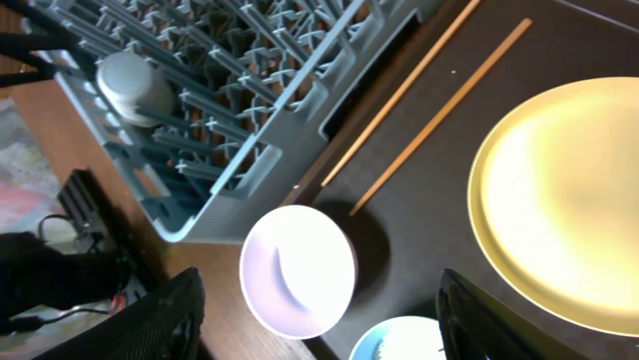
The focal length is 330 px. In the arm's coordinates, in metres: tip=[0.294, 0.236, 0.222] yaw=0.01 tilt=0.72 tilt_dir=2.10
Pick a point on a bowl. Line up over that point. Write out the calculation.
Bowl: pixel (298, 263)
Going straight down, the gripper lands at: (417, 257)
Error right in the picture ~ -0.122 m
Error up in the picture ~ -0.009 m
Picture right, in the arm's axes = (cos(yaw), sin(yaw)) = (cos(0.01), sin(0.01)) = (1.000, 0.010)
Picture up, in the arm's axes = (-sin(yaw), cos(yaw)) = (-0.010, 1.000)
Move = error right * picture right + error up * picture up = -0.122 * (1.000, 0.010) + (-0.009) * (-0.010, 1.000) = (-0.122, -0.010) m
New position = tip + move = (0.294, 0.236) + (-0.122, -0.010) = (0.172, 0.226) m
Distance to move = sqrt((-0.122)**2 + (-0.010)**2) = 0.122 m
Already lined up (within 0.02 m)? 0.122 >= 0.02, so no
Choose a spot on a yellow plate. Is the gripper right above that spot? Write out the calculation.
Yellow plate: pixel (553, 186)
Going straight down, the gripper lands at: (417, 257)
Error right in the picture ~ 0.110 m
Error up in the picture ~ 0.058 m
Picture right, in the arm's axes = (cos(yaw), sin(yaw)) = (cos(0.01), sin(0.01)) = (1.000, 0.010)
Picture up, in the arm's axes = (-sin(yaw), cos(yaw)) = (-0.010, 1.000)
Move = error right * picture right + error up * picture up = 0.110 * (1.000, 0.010) + 0.058 * (-0.010, 1.000) = (0.109, 0.059) m
New position = tip + move = (0.294, 0.236) + (0.109, 0.059) = (0.403, 0.295) m
Distance to move = sqrt(0.109**2 + 0.059**2) = 0.124 m
Lined up (within 0.02 m)? 0.124 >= 0.02, so no
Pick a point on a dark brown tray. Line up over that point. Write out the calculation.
Dark brown tray: pixel (409, 231)
Going straight down, the gripper lands at: (417, 257)
Error right in the picture ~ -0.006 m
Error up in the picture ~ 0.024 m
Picture right, in the arm's axes = (cos(yaw), sin(yaw)) = (cos(0.01), sin(0.01)) = (1.000, 0.010)
Picture up, in the arm's axes = (-sin(yaw), cos(yaw)) = (-0.010, 1.000)
Move = error right * picture right + error up * picture up = -0.006 * (1.000, 0.010) + 0.024 * (-0.010, 1.000) = (-0.006, 0.024) m
New position = tip + move = (0.294, 0.236) + (-0.006, 0.024) = (0.288, 0.260) m
Distance to move = sqrt((-0.006)**2 + 0.024**2) = 0.025 m
Already lined up (within 0.02 m)? 0.025 >= 0.02, so no
